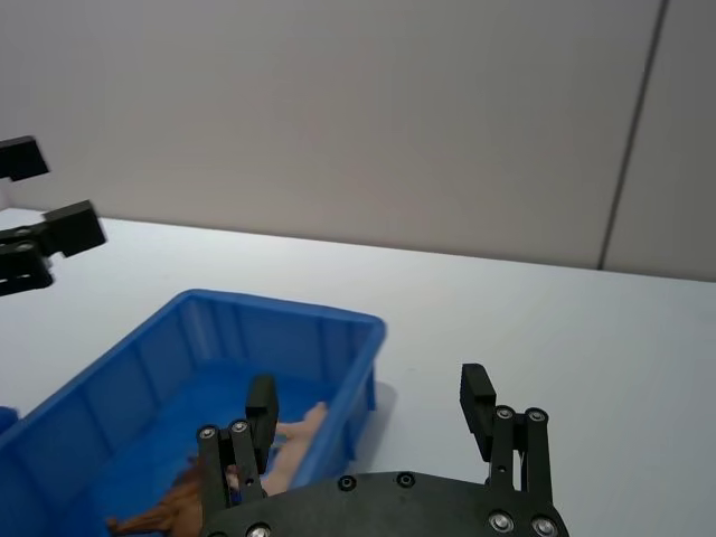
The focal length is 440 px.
How far back is the surface at (218, 131) relative to the surface at (597, 132), as seen by the camera? A rough figure will do.
about 13 cm

The surface at (587, 361) is how far from the camera? A rough figure will do.
about 37 cm

How far does the camera sit from the surface at (615, 465)? A rough figure will do.
about 29 cm

Estimate the camera's range to the surface at (491, 321). A rough figure will do.
about 42 cm

distance from the surface at (587, 361) to the surface at (218, 131)? A rough figure will do.
about 49 cm

Could you work out the distance between the surface at (500, 30) and the surface at (597, 132)? A rough figure will do.
about 14 cm

In this picture, how far from the camera is the surface at (500, 30)? A rough figure will do.
about 42 cm

